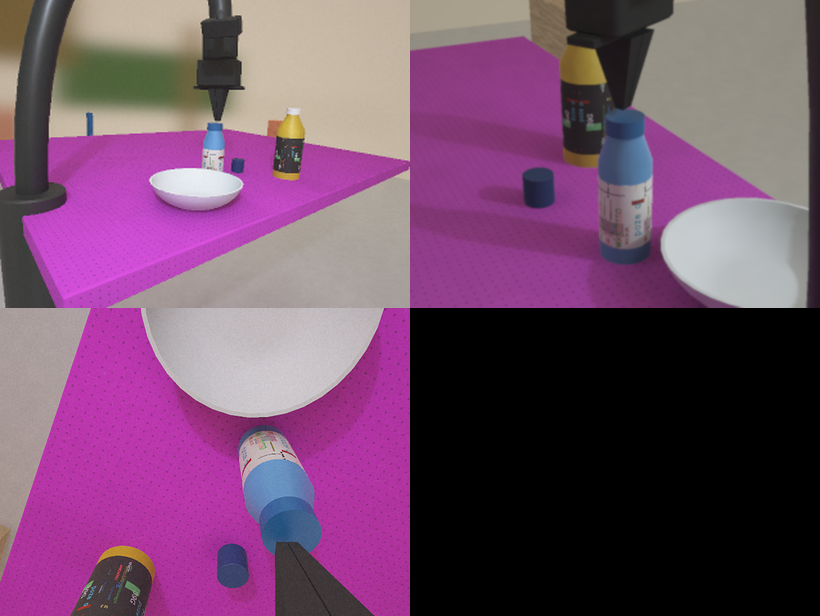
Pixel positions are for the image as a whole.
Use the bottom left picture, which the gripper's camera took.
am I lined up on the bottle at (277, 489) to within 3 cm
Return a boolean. true
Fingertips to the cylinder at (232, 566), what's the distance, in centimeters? 13.8
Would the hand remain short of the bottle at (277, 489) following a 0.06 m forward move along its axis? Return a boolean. false
